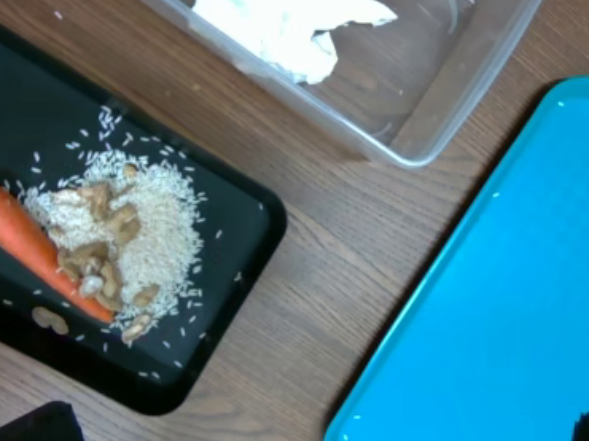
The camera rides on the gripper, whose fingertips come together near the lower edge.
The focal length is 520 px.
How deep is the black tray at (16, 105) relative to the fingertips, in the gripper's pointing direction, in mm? 310
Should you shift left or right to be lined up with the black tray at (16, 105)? left
